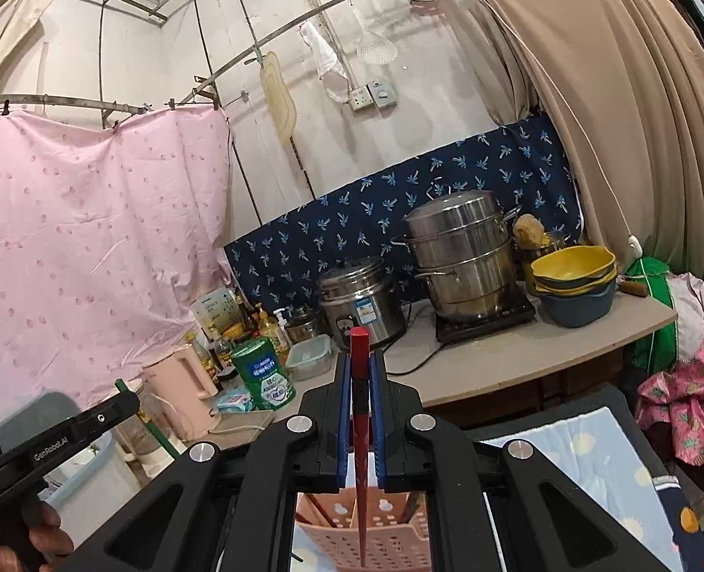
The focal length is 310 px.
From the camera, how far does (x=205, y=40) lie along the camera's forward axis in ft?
3.815

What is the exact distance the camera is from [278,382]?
81.4cm

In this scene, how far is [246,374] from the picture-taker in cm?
78.8

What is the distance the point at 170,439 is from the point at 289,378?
384 millimetres

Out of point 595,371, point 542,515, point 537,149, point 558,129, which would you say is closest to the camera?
point 542,515

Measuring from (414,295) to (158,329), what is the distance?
0.955 m

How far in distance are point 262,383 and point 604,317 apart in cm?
90.3

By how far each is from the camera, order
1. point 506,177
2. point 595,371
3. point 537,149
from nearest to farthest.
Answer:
point 595,371 < point 537,149 < point 506,177

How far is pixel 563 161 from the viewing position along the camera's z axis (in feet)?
2.735

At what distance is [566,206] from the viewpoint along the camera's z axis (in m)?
0.839

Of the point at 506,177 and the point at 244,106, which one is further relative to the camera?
the point at 244,106

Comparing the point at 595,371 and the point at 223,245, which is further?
the point at 223,245

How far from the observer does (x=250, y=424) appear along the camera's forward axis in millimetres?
716

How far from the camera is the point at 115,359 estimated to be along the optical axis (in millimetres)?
720

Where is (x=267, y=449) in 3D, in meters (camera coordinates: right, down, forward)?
(-0.021, 0.039, 0.067)

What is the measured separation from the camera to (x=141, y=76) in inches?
42.99

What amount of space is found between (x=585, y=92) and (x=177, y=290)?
1613 millimetres

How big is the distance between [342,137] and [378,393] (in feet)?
4.148

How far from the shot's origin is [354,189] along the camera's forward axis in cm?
111.6

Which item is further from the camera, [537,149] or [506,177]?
[506,177]

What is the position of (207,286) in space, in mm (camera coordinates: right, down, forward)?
(-614, 0, 1238)

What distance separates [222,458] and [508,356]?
714 mm

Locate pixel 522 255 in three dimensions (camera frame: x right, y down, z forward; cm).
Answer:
(52.1, -9.5, 86.0)
